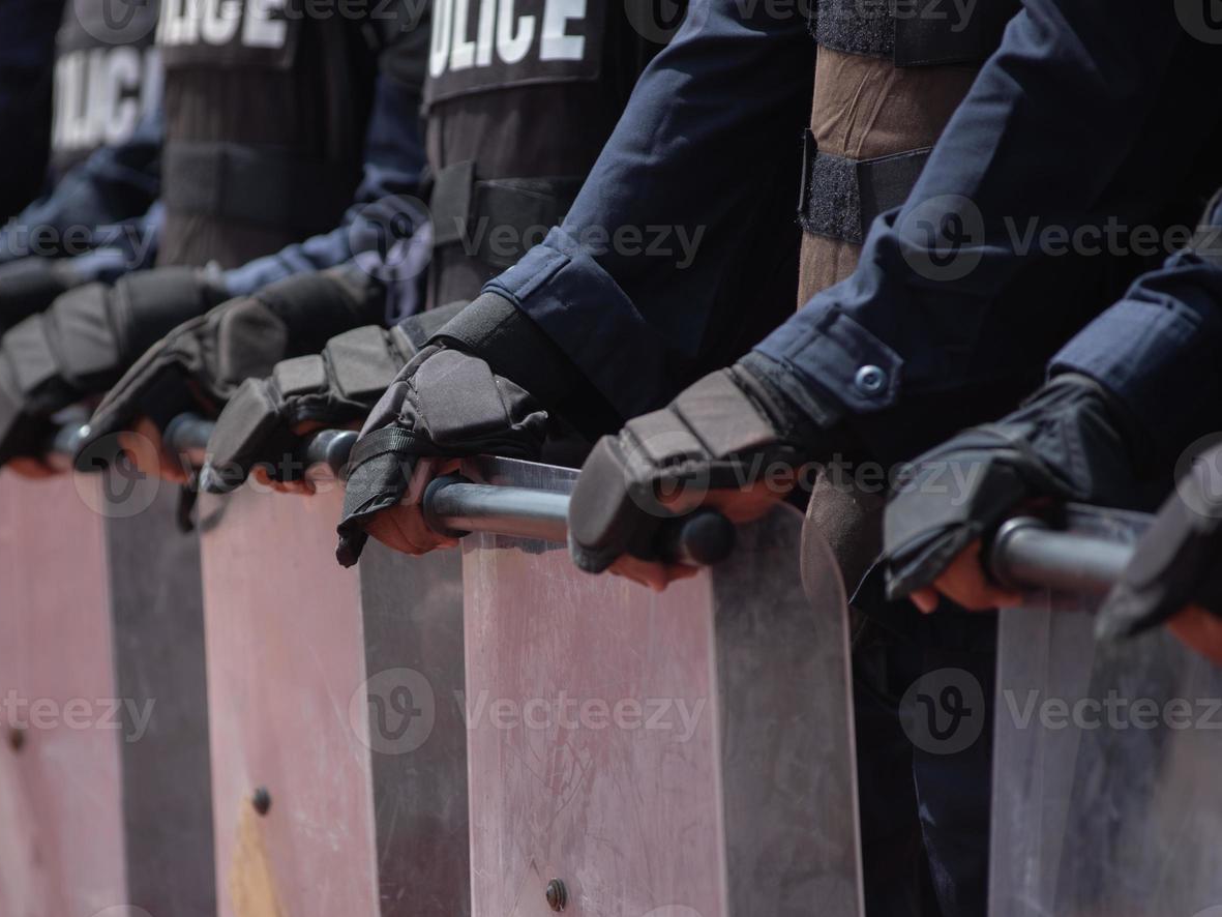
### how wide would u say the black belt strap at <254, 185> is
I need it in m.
0.05m

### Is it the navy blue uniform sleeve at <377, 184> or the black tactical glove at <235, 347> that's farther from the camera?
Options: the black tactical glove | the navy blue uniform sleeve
the navy blue uniform sleeve

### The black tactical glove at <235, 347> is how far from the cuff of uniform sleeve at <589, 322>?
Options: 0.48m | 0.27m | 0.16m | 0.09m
0.27m

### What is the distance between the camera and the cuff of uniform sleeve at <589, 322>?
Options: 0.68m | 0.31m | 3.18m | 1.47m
1.47m

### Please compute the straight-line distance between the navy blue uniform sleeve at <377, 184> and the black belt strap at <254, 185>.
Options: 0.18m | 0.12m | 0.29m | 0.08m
0.12m

